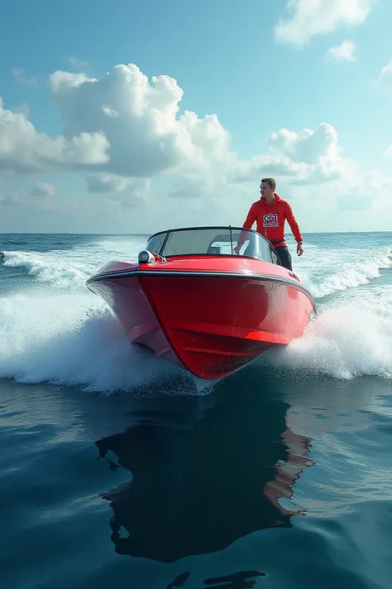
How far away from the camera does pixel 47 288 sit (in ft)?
38.9

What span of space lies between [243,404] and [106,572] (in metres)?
2.67

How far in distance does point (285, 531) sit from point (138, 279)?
2440 millimetres

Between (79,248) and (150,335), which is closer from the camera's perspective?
(150,335)

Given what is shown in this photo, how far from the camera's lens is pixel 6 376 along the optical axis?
18.0 ft

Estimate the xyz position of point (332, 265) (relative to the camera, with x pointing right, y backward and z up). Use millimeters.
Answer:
(5071, -16906, 1079)

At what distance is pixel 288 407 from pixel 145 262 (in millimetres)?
1983

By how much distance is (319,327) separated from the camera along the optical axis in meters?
6.66

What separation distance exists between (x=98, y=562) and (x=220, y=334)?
8.66 ft

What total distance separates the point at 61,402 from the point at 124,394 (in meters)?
0.66

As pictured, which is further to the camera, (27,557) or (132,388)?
(132,388)

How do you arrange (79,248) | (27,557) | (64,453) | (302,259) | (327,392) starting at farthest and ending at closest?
1. (79,248)
2. (302,259)
3. (327,392)
4. (64,453)
5. (27,557)

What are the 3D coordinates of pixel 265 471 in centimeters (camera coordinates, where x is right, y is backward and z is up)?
(47, -307, -120)

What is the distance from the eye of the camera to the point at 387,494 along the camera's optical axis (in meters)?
2.70

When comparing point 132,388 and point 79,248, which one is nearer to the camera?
point 132,388

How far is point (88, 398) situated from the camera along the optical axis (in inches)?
188

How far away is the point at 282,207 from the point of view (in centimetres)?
669

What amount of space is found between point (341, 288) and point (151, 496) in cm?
1092

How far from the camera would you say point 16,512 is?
2553mm

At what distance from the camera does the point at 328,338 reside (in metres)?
6.16

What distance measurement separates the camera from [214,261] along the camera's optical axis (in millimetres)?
4531

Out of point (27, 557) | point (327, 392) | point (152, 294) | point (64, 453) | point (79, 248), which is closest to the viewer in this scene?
point (27, 557)

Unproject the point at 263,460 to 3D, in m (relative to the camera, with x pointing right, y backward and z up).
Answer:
(0.48, -3.26, -1.19)
